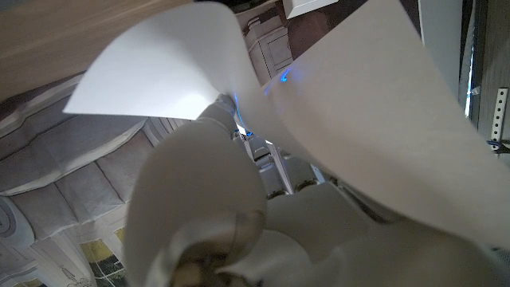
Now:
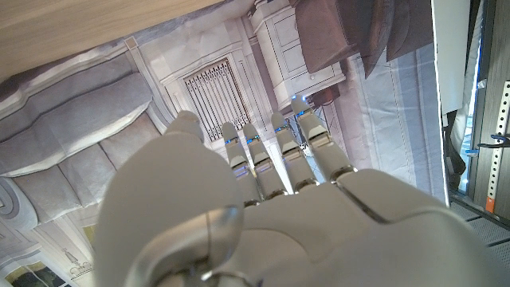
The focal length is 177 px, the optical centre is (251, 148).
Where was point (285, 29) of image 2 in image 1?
[278, 49]
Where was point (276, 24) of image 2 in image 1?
[269, 44]
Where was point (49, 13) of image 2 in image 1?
[46, 45]
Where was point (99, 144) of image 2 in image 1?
[95, 162]
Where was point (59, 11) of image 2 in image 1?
[55, 42]
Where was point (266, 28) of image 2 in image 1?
[259, 48]
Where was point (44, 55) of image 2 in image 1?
[41, 78]
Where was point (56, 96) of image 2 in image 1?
[53, 117]
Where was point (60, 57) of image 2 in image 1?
[58, 79]
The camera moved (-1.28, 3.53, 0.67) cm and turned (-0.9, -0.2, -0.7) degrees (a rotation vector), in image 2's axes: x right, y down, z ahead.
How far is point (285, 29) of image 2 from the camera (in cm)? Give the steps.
In image 1: (278, 49)
Lens distortion: small, but non-square pixels can throw off triangulation
Depth by eye ≈ 48.6 cm
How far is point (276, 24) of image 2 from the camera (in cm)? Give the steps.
In image 1: (269, 44)
Lens distortion: small, but non-square pixels can throw off triangulation
Depth by eye ≈ 47.9 cm
